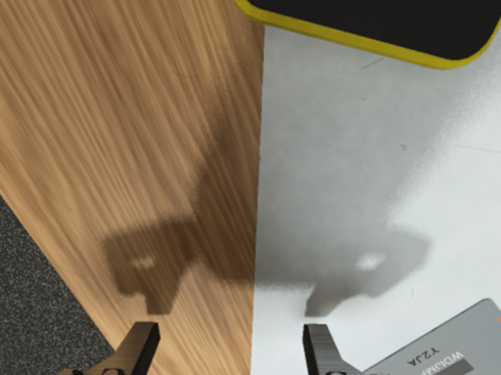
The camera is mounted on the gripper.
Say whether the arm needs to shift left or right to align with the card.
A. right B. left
A.
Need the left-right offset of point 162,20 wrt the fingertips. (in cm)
1.7 centimeters to the left.
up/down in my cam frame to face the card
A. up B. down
B.
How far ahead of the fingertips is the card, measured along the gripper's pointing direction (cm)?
0.9 centimeters.
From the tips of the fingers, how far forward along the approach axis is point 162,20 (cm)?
0.9 centimeters.
